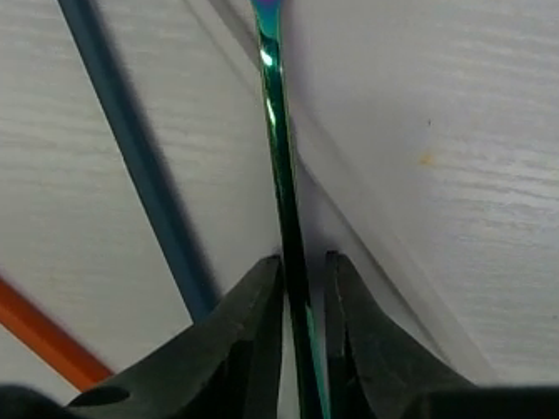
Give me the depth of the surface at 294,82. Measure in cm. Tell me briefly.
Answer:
Somewhere near 13.4 cm.
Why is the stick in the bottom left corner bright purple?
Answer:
The stick in the bottom left corner is orange, not purple.
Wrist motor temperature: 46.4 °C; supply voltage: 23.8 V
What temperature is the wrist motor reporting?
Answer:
The wrist motor is reporting 46.4 °C.
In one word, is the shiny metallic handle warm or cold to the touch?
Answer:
Unknown
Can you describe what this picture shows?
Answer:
A gripper's two dark fingers are on either side of a shiny green metallic handle, with blue, orange and whitish sticks lying on a pale surface around it.
